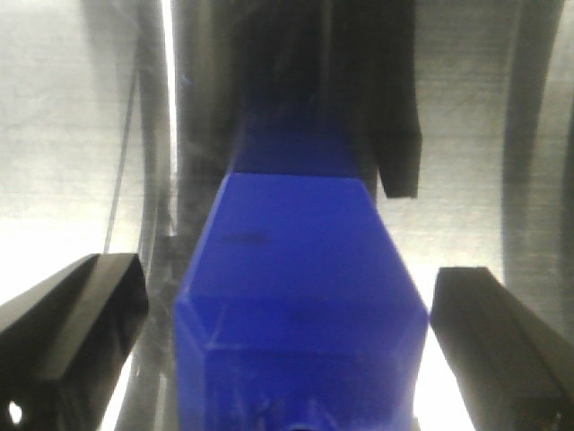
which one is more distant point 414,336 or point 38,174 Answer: point 38,174
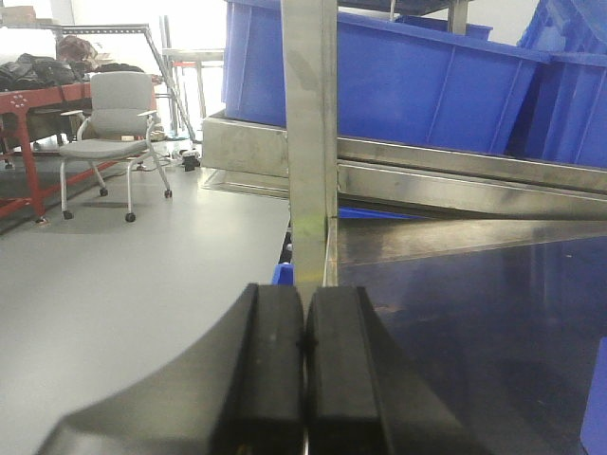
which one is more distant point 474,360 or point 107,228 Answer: point 107,228
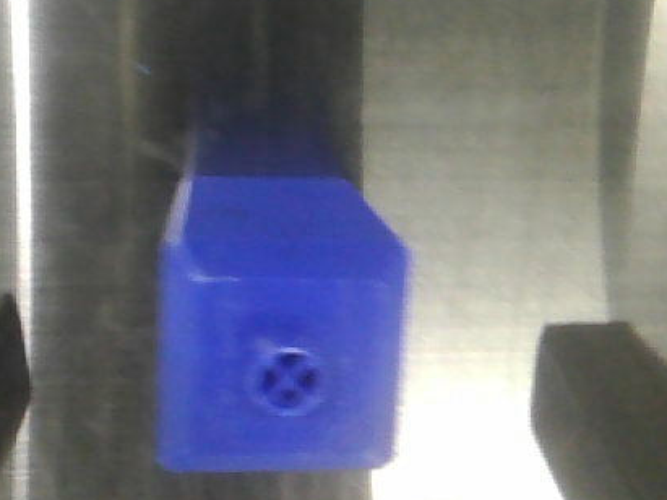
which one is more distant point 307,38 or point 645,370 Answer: point 307,38
